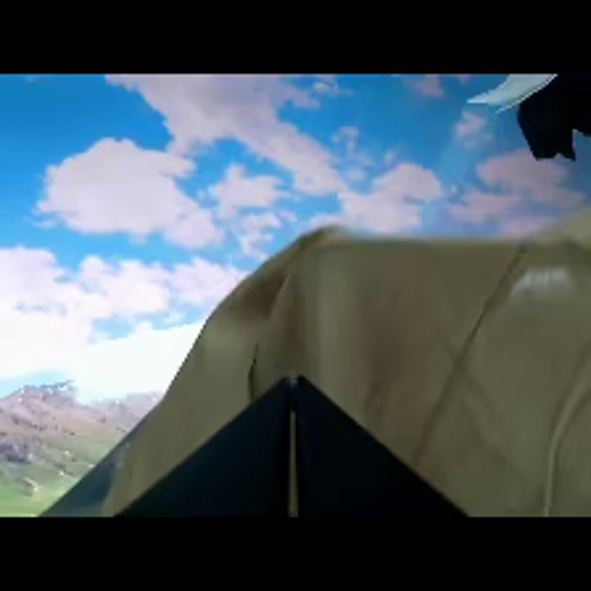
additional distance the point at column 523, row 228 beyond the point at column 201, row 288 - 20.2cm
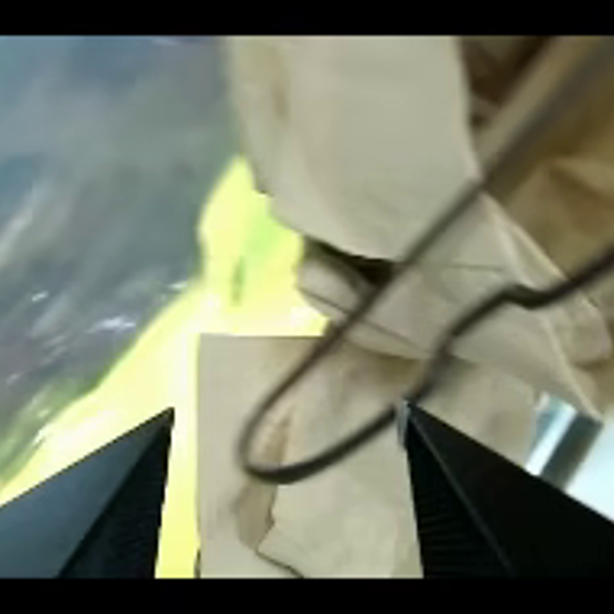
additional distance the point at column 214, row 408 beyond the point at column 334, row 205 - 5.4cm
